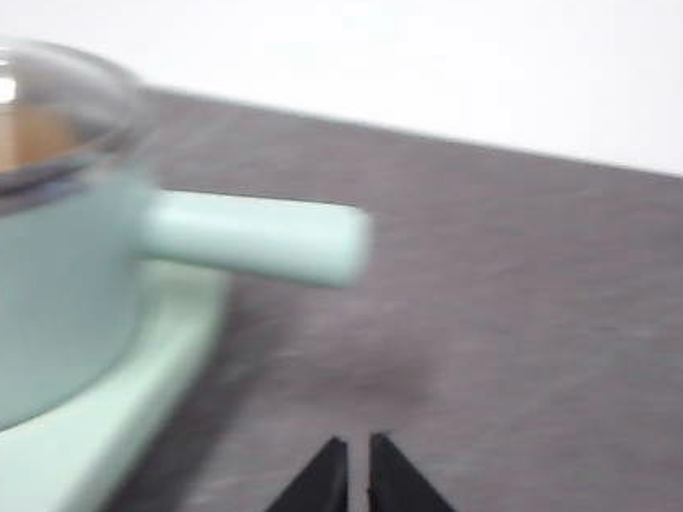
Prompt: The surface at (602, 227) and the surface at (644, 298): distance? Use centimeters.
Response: That's roughly 10.4 centimeters.

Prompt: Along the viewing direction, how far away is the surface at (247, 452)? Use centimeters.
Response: Estimated at 32.7 centimeters.

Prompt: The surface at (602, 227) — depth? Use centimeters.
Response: Its depth is about 57.3 centimeters.

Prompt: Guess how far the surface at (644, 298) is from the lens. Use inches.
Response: Maybe 19.0 inches.

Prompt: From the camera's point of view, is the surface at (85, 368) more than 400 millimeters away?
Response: no

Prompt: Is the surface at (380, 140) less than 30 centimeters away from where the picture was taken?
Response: no

